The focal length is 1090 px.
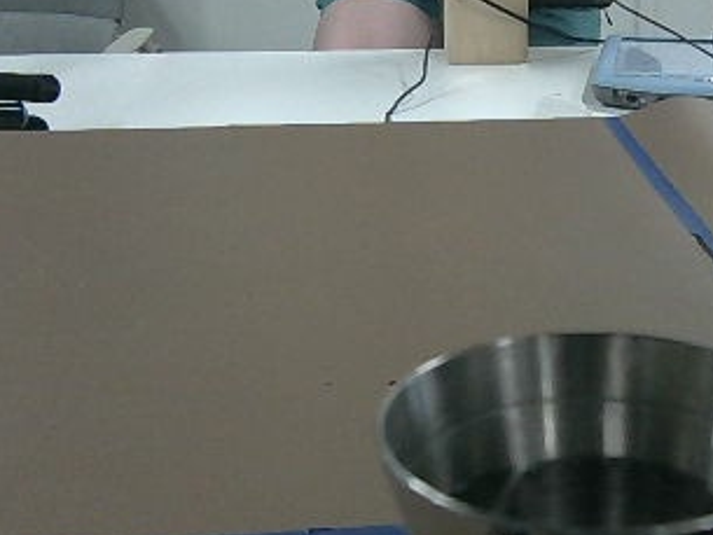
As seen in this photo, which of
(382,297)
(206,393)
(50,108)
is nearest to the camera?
(206,393)

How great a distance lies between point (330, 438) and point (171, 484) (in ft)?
0.161

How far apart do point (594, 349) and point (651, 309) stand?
23.1cm

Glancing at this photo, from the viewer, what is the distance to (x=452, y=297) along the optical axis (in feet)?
1.426

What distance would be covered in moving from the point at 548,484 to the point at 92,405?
0.727 feet

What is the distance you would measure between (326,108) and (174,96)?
6.64 inches

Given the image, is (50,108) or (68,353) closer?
(68,353)

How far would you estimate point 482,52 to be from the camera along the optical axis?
1248 millimetres

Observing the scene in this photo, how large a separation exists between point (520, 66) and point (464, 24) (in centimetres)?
8.1

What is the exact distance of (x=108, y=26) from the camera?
2192mm

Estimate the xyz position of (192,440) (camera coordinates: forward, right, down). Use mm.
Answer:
(351, -50, 54)

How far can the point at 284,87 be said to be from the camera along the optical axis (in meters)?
1.176

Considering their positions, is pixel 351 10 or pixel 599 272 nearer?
pixel 599 272

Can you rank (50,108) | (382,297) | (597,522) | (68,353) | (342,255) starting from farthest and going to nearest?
1. (50,108)
2. (342,255)
3. (382,297)
4. (68,353)
5. (597,522)

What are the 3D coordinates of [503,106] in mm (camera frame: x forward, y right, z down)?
(1083, 148, -163)

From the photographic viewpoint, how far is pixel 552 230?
495mm

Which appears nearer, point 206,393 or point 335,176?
point 206,393

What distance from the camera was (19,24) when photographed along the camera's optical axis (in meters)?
2.212

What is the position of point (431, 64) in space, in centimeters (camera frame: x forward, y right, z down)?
(126.2, 8.7, -23.8)

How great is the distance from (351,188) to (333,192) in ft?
0.038

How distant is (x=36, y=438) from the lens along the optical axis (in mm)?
358

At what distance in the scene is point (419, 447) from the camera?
0.183m

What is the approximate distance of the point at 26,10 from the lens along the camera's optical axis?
223.6 centimetres
